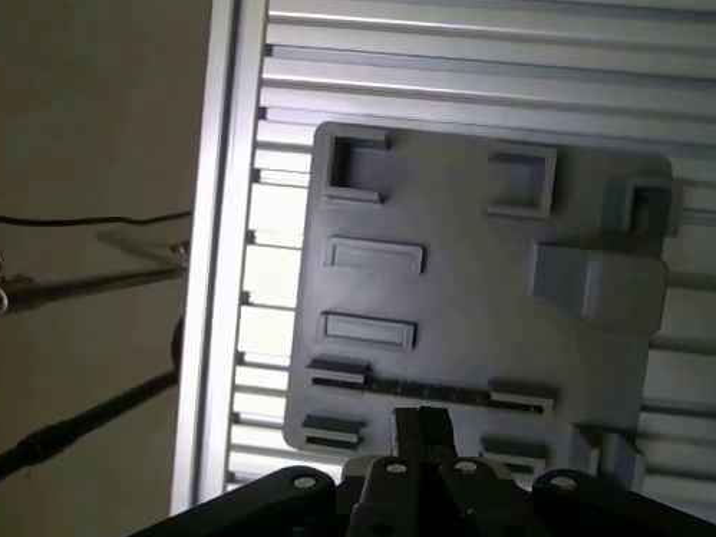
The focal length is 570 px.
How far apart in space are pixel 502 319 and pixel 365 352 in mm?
87

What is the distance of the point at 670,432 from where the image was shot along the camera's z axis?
346 millimetres

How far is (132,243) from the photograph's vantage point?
3.931 feet

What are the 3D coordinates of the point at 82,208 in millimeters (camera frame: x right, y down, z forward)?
(-582, -126, 1208)

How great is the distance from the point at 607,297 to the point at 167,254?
1.099 meters

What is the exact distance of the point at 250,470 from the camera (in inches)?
14.79

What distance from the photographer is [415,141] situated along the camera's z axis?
344mm

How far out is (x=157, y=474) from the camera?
1.207 metres

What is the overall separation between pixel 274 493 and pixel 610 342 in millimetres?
291

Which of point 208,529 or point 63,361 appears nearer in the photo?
point 208,529

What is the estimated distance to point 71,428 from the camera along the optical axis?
2.298ft

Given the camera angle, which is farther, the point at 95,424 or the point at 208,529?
the point at 95,424

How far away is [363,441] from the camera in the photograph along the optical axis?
0.359m

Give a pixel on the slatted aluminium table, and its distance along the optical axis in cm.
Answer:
[517, 33], 34.0 cm

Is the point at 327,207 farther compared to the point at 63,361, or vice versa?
the point at 63,361

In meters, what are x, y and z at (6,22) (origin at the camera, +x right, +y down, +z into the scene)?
(-0.746, -0.522, 1.201)

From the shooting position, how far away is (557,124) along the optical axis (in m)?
0.341

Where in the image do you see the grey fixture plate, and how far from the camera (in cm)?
[474, 320], 34.7 cm

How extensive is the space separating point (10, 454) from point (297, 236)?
46.4 cm
